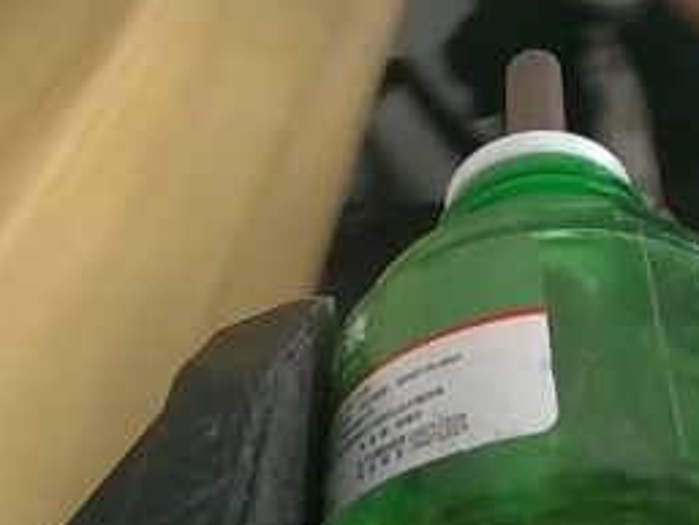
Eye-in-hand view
Point (148, 123) has a depth from the camera of 15 in.
Point (169, 458) is at a depth of 3 in.
The front-to-back separation from point (444, 395) back to point (93, 365) is 10 in.
Between point (648, 428) and point (319, 153), the nearer to the camera turns out to be point (648, 428).
